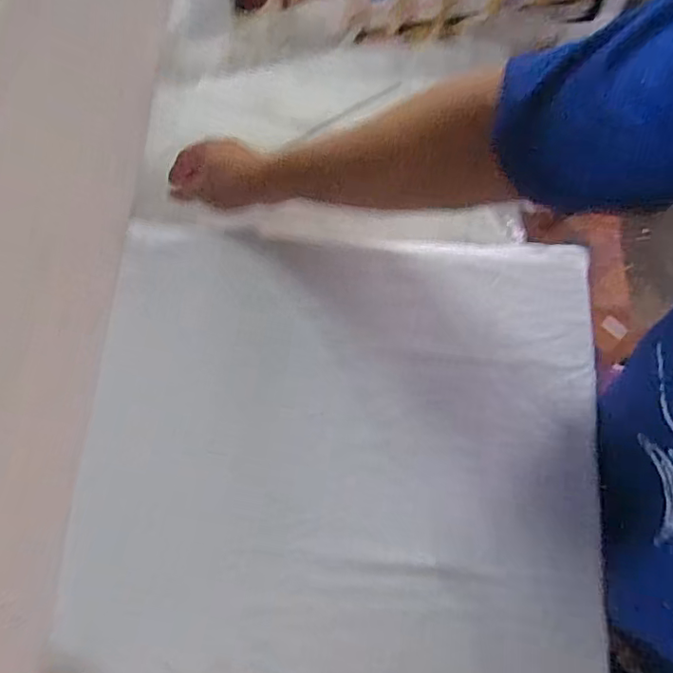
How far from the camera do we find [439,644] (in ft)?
1.37

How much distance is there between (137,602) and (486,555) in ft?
0.91

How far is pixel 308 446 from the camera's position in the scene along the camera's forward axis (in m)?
0.47

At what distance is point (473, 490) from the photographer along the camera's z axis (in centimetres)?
46.4

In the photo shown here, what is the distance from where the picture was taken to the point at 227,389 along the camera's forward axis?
1.559ft

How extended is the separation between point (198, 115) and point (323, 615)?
59.1 cm

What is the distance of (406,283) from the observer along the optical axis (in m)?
0.51

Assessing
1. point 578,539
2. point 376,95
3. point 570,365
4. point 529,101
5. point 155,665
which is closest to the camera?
point 529,101

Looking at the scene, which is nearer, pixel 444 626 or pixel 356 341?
pixel 444 626

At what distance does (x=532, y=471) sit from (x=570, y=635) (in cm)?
12.2

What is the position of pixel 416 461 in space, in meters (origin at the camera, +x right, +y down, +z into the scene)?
(0.068, 0.108, 0.472)

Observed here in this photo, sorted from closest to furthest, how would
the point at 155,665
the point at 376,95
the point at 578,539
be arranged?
the point at 155,665
the point at 578,539
the point at 376,95

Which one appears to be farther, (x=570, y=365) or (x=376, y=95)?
(x=376, y=95)

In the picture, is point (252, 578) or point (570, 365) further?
point (570, 365)

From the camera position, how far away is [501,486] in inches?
18.24

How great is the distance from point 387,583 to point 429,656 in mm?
58

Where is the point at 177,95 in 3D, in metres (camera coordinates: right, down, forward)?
(-0.202, -0.304, 0.668)

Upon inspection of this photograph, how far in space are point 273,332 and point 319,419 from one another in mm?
87

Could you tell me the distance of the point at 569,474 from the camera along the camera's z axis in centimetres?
46.3

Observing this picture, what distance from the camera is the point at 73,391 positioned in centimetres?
44.7

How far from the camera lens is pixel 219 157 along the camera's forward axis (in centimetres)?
53.3

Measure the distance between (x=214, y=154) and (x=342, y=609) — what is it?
0.43 meters

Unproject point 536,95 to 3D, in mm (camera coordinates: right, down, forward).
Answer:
(116, -141, 320)
